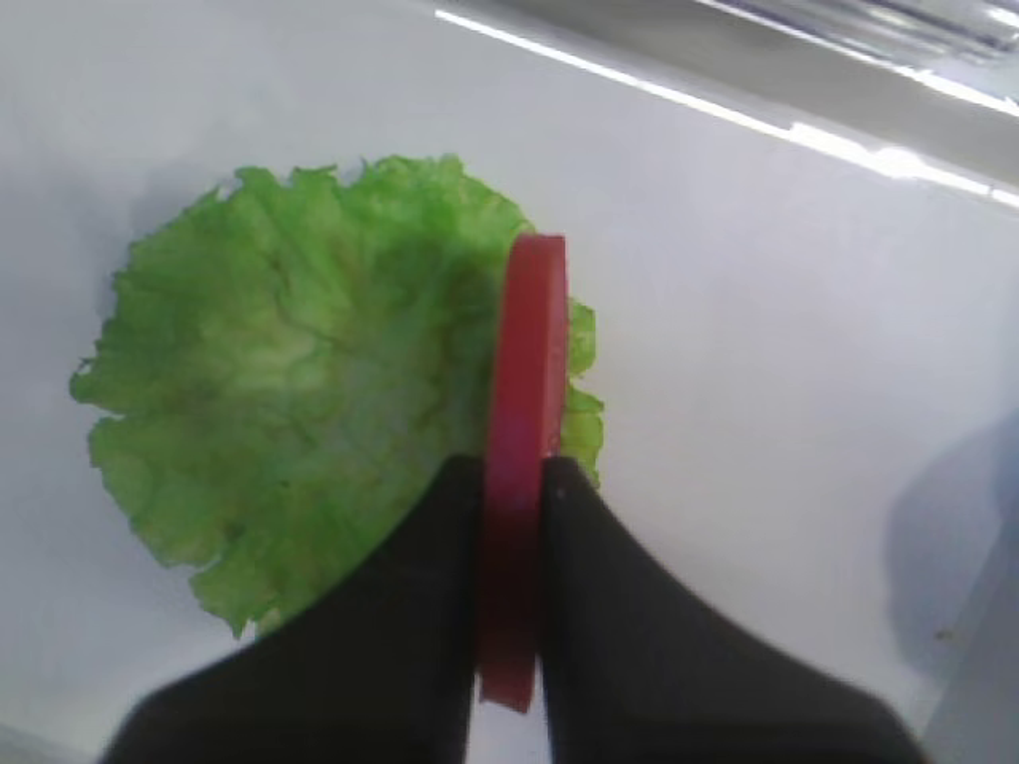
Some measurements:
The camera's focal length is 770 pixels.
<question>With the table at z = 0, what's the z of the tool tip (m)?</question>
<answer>around 0.084 m</answer>
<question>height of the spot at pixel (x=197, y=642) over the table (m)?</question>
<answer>around 0.000 m</answer>
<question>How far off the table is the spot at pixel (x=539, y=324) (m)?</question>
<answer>around 0.087 m</answer>
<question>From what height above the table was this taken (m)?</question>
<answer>around 0.196 m</answer>
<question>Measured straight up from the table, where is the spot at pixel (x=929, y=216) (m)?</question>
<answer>around 0.000 m</answer>
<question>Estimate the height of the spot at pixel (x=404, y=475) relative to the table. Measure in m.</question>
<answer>around 0.015 m</answer>
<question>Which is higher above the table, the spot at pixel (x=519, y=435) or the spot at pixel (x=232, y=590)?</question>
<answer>the spot at pixel (x=519, y=435)</answer>
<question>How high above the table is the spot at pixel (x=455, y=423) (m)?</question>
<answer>around 0.015 m</answer>
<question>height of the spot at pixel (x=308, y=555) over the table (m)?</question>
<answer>around 0.016 m</answer>
